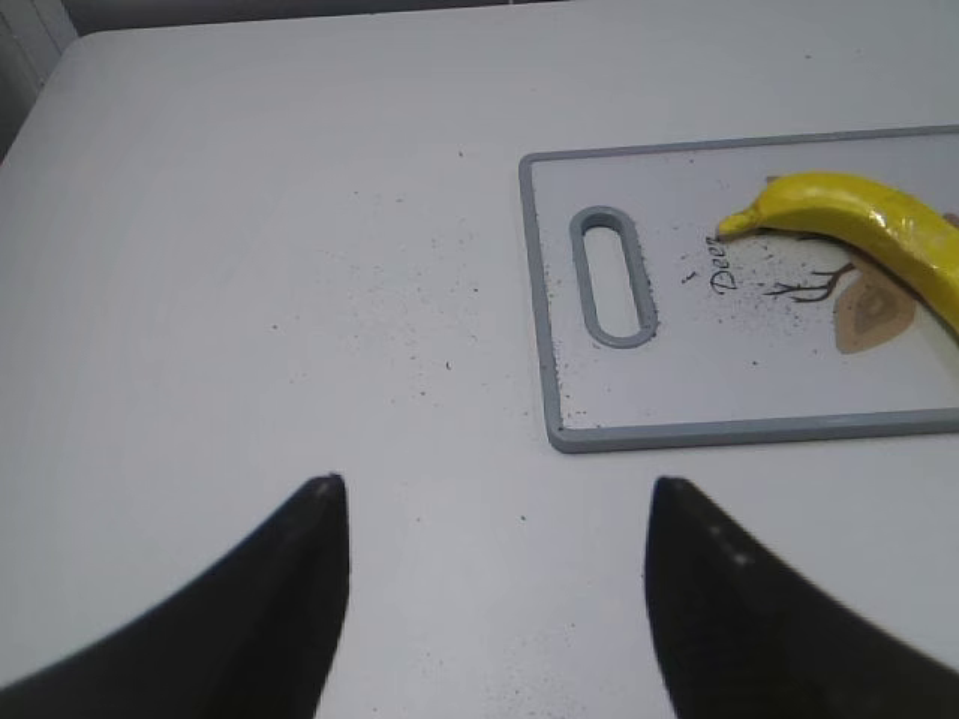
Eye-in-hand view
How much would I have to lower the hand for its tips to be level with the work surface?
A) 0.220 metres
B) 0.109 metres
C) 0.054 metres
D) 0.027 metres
A
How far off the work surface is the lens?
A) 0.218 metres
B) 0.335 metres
B
